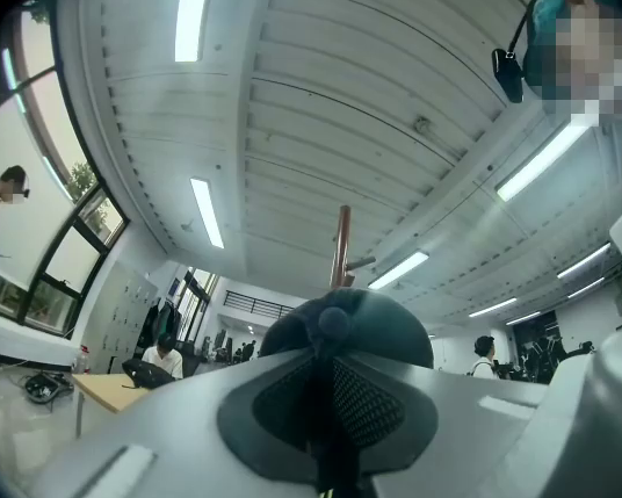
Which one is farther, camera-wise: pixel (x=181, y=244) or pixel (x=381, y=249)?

pixel (x=181, y=244)

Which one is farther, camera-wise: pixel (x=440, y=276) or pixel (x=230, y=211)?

pixel (x=440, y=276)

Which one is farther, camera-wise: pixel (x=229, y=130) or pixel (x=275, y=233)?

pixel (x=275, y=233)

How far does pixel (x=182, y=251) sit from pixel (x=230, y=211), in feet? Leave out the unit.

7.1

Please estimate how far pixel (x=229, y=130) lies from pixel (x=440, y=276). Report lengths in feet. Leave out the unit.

11.7

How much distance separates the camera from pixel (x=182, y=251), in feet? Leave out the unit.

11.2

